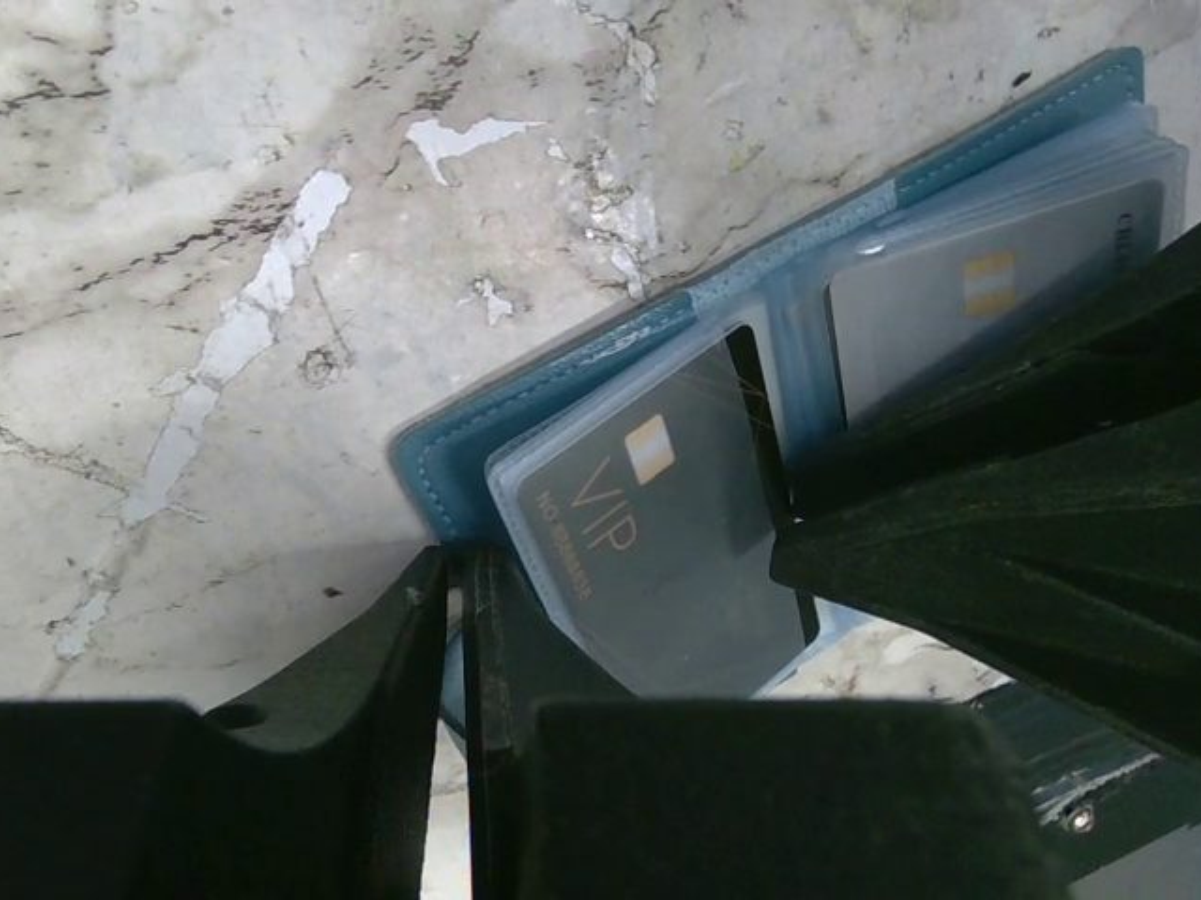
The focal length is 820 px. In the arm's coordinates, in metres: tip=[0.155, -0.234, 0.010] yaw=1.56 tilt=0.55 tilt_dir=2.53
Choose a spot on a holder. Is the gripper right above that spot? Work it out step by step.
Holder: pixel (518, 422)
Where the gripper would land: (453, 553)
Error right in the image: about 0.012 m
Error up in the image: about 0.026 m
Image right, in the arm's axes = (cos(yaw), sin(yaw)) = (cos(1.56), sin(1.56)) = (0.011, 1.000)
Image up, in the arm's axes = (-sin(yaw), cos(yaw)) = (-1.000, 0.011)
Move = error right * image right + error up * image up = 0.012 * (0.011, 1.000) + 0.026 * (-1.000, 0.011) = (-0.026, 0.012) m
Target = tip + move = (0.155, -0.234) + (-0.026, 0.012) = (0.129, -0.222) m
Distance to move = sqrt((-0.026)^2 + 0.012^2) = 0.029 m
Lined up (within 0.02 m)? 0.029 >= 0.02, so no
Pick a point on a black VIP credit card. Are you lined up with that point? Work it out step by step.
Black VIP credit card: pixel (655, 537)
Where the gripper would land: (453, 553)
Error right in the image: about 0.037 m
Error up in the image: about 0.002 m
Image right, in the arm's axes = (cos(yaw), sin(yaw)) = (cos(1.56), sin(1.56)) = (0.011, 1.000)
Image up, in the arm's axes = (-sin(yaw), cos(yaw)) = (-1.000, 0.011)
Move = error right * image right + error up * image up = 0.037 * (0.011, 1.000) + 0.002 * (-1.000, 0.011) = (-0.002, 0.037) m
Target = tip + move = (0.155, -0.234) + (-0.002, 0.037) = (0.153, -0.197) m
Distance to move = sqrt((-0.002)^2 + 0.037^2) = 0.037 m
Lined up (within 0.02 m)? 0.037 >= 0.02, so no
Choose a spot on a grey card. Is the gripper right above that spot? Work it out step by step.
Grey card: pixel (969, 300)
Where the gripper would land: (453, 553)
Error right in the image: about 0.096 m
Error up in the image: about 0.044 m
Image right, in the arm's axes = (cos(yaw), sin(yaw)) = (cos(1.56), sin(1.56)) = (0.011, 1.000)
Image up, in the arm's axes = (-sin(yaw), cos(yaw)) = (-1.000, 0.011)
Move = error right * image right + error up * image up = 0.096 * (0.011, 1.000) + 0.044 * (-1.000, 0.011) = (-0.043, 0.096) m
Target = tip + move = (0.155, -0.234) + (-0.043, 0.096) = (0.112, -0.138) m
Distance to move = sqrt((-0.043)^2 + 0.096^2) = 0.105 m
Lined up (within 0.02 m)? 0.105 >= 0.02, so no
